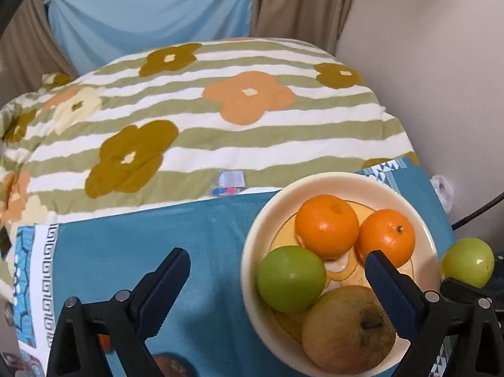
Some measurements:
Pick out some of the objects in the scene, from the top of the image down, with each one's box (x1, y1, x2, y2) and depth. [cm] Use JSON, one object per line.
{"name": "striped floral bedding", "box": [0, 38, 413, 237], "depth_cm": 49.9}
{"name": "white plastic bag", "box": [430, 175, 454, 215], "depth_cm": 60.8}
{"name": "brown round fruit", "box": [302, 286, 396, 375], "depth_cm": 10.6}

